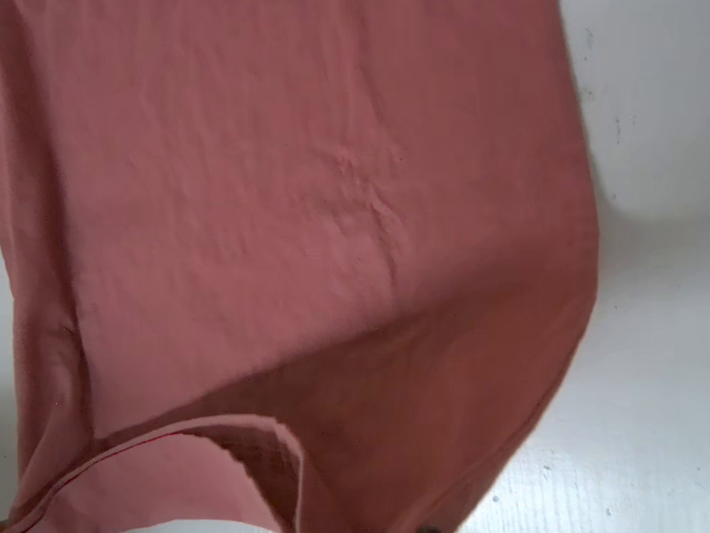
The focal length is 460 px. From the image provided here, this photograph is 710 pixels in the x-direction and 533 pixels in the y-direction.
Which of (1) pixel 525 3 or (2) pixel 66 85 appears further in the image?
(2) pixel 66 85

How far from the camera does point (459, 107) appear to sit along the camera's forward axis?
0.223 m

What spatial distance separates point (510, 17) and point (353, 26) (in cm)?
8.3

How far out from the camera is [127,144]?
0.335 meters

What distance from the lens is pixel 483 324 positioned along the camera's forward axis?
20.8cm

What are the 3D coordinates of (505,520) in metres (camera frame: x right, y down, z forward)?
(0.073, 0.114, 0.208)

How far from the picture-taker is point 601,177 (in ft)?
0.630

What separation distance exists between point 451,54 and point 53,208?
303 mm

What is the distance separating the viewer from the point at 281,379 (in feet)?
0.876

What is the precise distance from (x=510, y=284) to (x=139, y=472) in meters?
0.260

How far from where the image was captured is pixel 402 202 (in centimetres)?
23.6

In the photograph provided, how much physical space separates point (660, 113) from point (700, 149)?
0.068 ft

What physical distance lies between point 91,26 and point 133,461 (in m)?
0.279

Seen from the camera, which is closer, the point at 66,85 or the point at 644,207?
the point at 644,207

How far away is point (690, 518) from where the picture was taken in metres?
0.171

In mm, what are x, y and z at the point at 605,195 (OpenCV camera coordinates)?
(109, -28, 191)

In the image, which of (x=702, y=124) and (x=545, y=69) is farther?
(x=545, y=69)

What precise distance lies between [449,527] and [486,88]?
0.182 metres

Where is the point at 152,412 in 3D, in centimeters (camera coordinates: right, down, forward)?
(-13.4, 9.3, 32.3)

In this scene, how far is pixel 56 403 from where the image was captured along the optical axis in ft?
1.113

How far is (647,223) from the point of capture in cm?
18.3

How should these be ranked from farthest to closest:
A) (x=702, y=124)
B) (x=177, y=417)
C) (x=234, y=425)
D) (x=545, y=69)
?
(x=177, y=417)
(x=234, y=425)
(x=545, y=69)
(x=702, y=124)

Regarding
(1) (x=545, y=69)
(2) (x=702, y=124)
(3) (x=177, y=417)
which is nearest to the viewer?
(2) (x=702, y=124)
